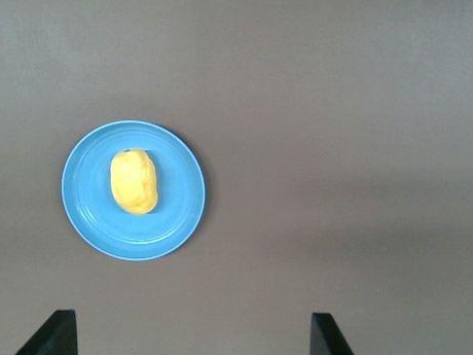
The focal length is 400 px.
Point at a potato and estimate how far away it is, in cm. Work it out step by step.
Location: (133, 173)
Edges: (131, 149), (135, 214)
Size in pixels = sqrt((135 - 131)^2 + (214 - 149)^2) = 65 px
True size: about 8.7 cm
Depth = focal length * true size / size in pixels = 400 * 8.7 / 65 = 53.5 cm
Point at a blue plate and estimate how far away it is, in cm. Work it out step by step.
Location: (125, 236)
Edges: (62, 190), (205, 190)
Size in pixels = 205 - 62 = 143 px
True size: about 19.9 cm
Depth = focal length * true size / size in pixels = 400 * 19.9 / 143 = 55.7 cm
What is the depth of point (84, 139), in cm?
53.1
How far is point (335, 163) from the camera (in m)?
0.561
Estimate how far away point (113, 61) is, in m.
0.540
